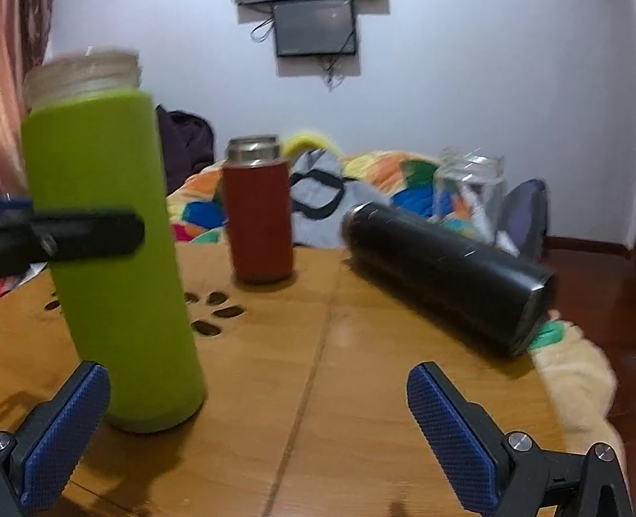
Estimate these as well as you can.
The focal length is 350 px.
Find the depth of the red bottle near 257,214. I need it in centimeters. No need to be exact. 30 cm
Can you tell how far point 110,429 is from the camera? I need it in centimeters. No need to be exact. 15 cm
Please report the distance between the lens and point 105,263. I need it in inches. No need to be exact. 5 in
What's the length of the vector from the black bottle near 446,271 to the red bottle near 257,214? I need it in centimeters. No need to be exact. 16 cm
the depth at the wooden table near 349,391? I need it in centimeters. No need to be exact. 20 cm
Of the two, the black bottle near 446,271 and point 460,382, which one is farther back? the black bottle near 446,271
